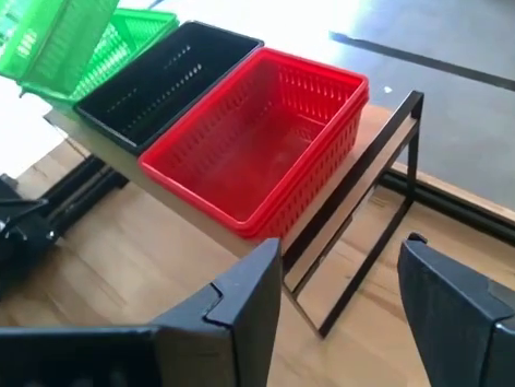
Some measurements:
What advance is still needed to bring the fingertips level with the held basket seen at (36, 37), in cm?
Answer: Around 27.8 cm
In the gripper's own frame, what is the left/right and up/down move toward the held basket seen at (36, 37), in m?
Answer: 0.279 m left, 0.075 m up
